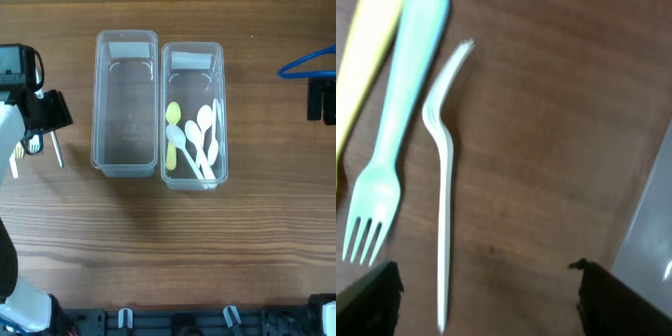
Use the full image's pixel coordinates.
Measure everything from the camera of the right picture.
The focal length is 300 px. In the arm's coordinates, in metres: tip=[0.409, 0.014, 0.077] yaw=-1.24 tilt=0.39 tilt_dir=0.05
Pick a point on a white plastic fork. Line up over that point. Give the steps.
White plastic fork: at (443, 188)
Going straight down, the gripper lands at: (474, 211)
Offset right in the picture ≈ -0.018 m
Offset up in the picture ≈ 0.016 m
Picture right, in the arm's axes = (cos(yaw), sin(yaw)) = (cos(-1.24), sin(-1.24)) = (0.325, -0.946)
Picture up, in the arm's axes = (-sin(yaw), cos(yaw)) = (0.946, 0.325)
Move = offset right × picture right + offset up × picture up = -0.018 × (0.325, -0.946) + 0.016 × (0.946, 0.325) = (0.009, 0.022) m
Target = tip + move = (0.409, 0.014) + (0.009, 0.022) = (0.418, 0.036) m
Distance to move = √(0.009² + 0.022²) = 0.024 m
Lined up to begin with (within 0.02 m)? 0.024 ≥ 0.02, so no
